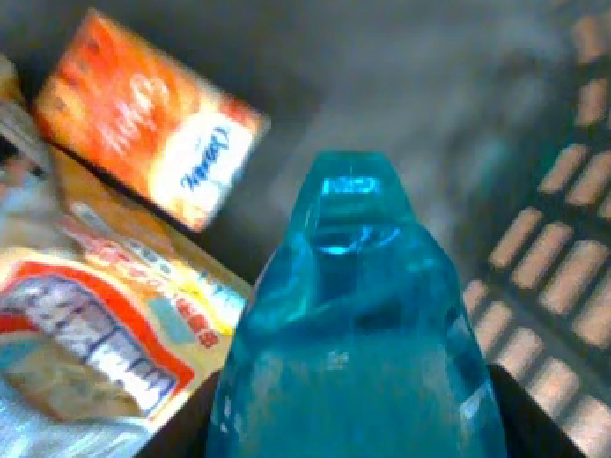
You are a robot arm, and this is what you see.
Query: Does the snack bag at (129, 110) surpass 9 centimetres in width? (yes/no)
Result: no
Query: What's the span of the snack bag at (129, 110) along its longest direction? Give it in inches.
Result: 3.0 inches
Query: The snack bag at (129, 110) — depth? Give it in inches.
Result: 8.3 inches
